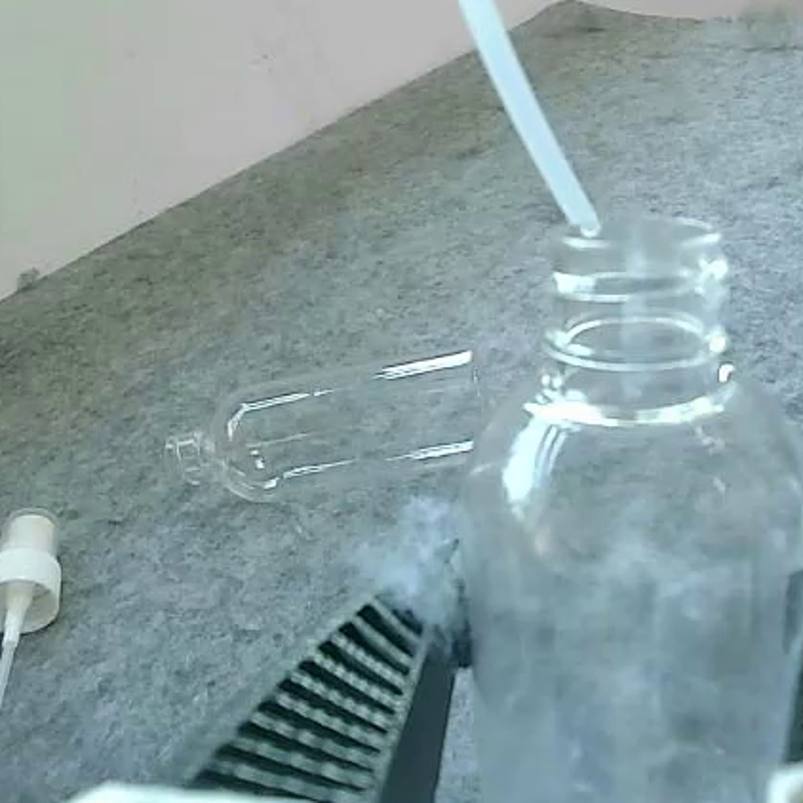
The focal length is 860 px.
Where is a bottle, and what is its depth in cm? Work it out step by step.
Location: (284, 436)
Opposite edges: (175, 465), (480, 398)
Size in the image = √((480 − 175)² + (465 − 398)²) = 312 px
Actual size ≈ 11.8 cm
Depth = focal length × actual size / size in the image = 860 × 11.8 / 312 = 32.5 cm
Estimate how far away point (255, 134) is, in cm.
53.8
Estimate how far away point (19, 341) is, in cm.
41.3
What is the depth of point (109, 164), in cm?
47.4
